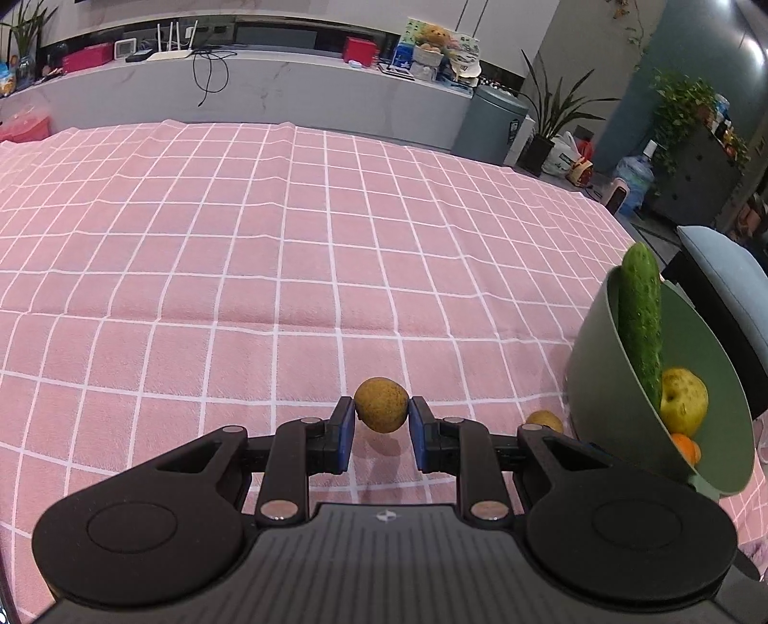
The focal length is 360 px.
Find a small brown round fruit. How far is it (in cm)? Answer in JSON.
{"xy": [382, 404], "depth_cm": 14.4}
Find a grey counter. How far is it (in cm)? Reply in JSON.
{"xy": [264, 91], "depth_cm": 120.1}
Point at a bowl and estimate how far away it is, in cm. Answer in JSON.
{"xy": [605, 384], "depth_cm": 17.3}
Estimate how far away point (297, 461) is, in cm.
7.9
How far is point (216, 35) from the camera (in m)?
1.072
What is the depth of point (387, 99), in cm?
133.7
